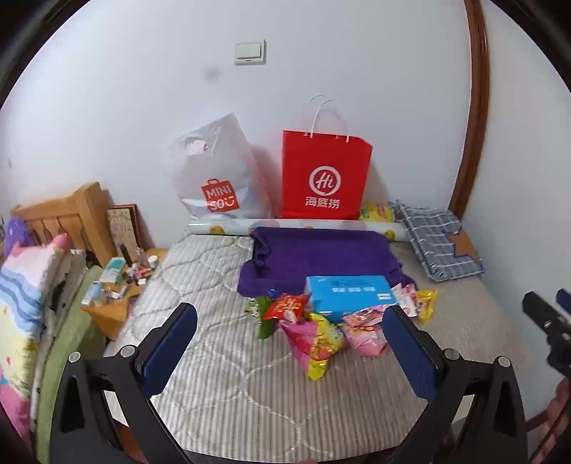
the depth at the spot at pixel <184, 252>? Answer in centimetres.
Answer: 51.9 centimetres
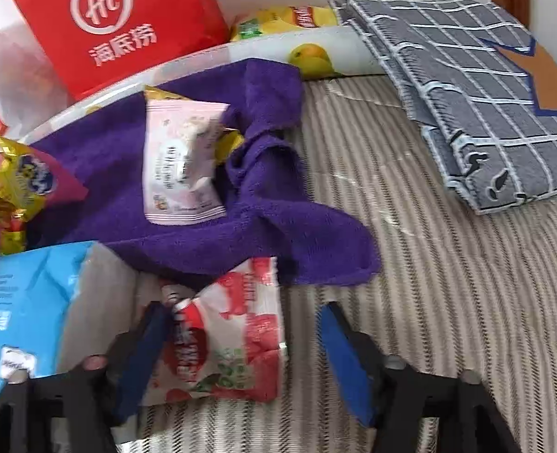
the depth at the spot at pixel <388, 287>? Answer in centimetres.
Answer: 12.7 centimetres
